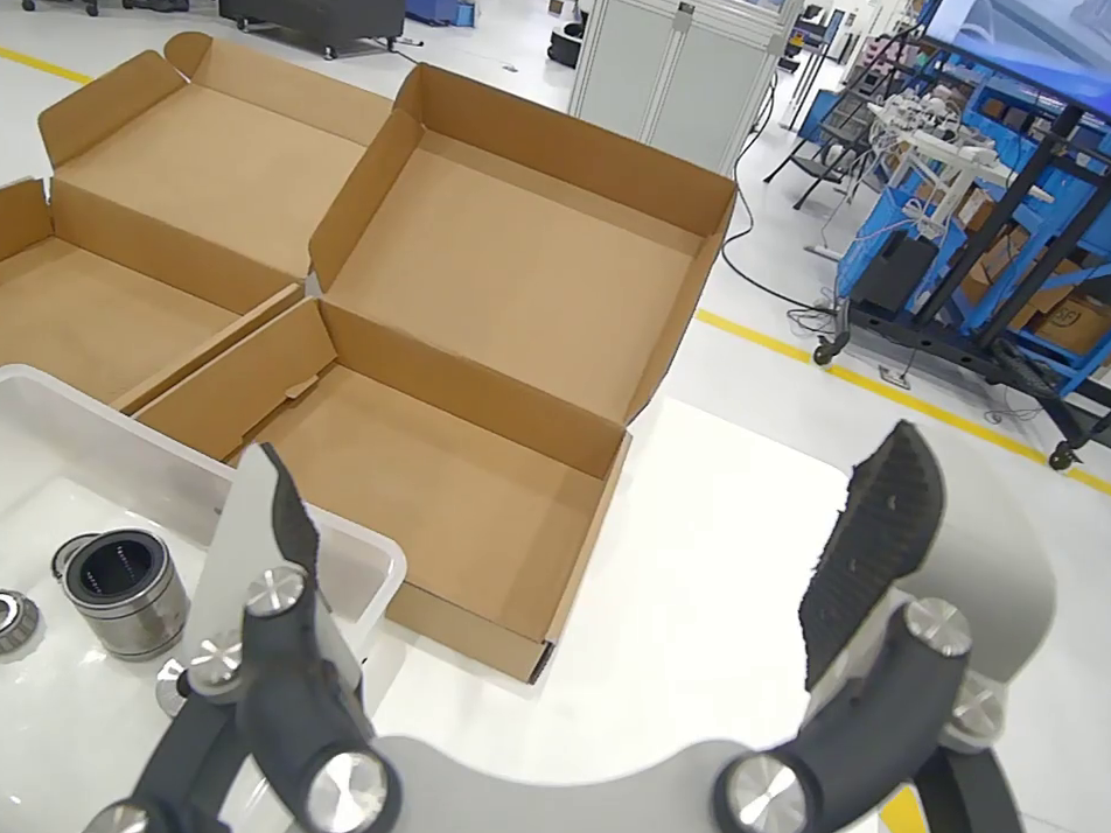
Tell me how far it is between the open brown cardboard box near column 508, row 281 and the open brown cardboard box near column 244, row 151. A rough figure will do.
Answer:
It comes to 353mm.
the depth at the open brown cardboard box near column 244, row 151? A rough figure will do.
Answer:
594mm from the camera.
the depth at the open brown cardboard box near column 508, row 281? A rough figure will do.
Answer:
Estimated at 513mm.
